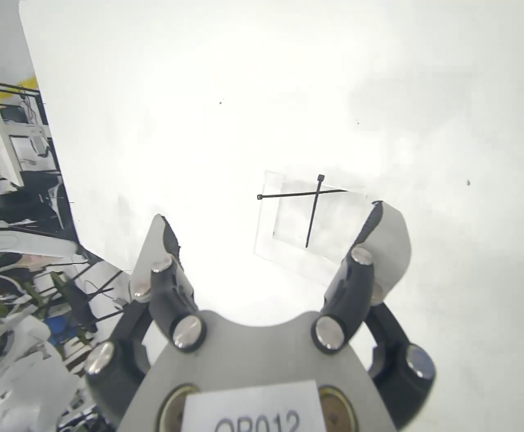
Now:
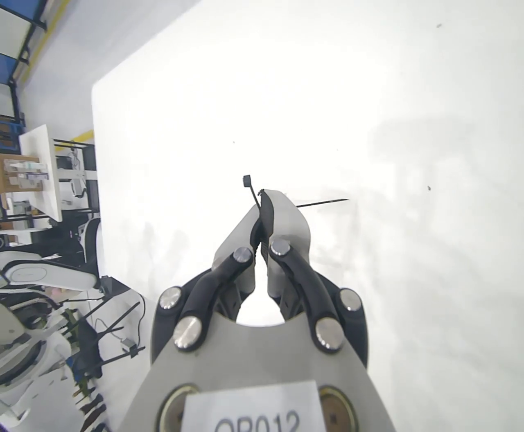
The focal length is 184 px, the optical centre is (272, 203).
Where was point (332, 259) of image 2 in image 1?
[337, 249]
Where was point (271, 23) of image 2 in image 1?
out of view
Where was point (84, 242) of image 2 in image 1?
[57, 207]
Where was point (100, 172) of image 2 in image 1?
[54, 129]
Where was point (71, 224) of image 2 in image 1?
[40, 187]
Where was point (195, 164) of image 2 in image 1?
[172, 126]
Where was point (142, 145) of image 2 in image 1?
[99, 96]
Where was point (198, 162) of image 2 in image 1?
[175, 124]
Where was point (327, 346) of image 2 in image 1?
on the gripper
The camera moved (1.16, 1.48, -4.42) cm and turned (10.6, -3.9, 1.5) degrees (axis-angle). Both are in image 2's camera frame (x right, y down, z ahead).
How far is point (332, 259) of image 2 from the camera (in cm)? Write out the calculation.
Match in image 1: (337, 249)
Lens distortion: small
Without the rotation = (337, 249) rotated by (-10.6, 3.9, -1.5) degrees = (358, 287)
Parallax in y = 287 - 259 = 28 px
Pixels from centre = 287 - 203 = 84 px
Depth = (focal length × move down - pixels from centre × move ahead) / parallax = (184 × 1.48 - 84 × (-4.42)) / 28 = (272.32 - (-371.28)) / 28 = 643.6 / 28 = 23.0 cm
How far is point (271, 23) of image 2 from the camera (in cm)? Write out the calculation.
Match in image 1: out of view, so can't triangulate
Depth by eye ≈ 22.9 cm
